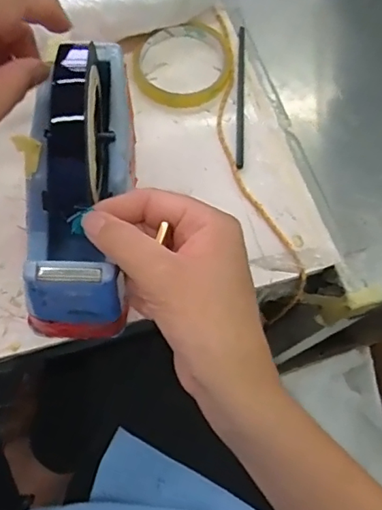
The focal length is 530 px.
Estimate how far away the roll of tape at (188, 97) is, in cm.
48.1
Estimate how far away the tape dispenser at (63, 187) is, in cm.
37.0
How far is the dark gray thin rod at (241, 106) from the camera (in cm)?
47.5
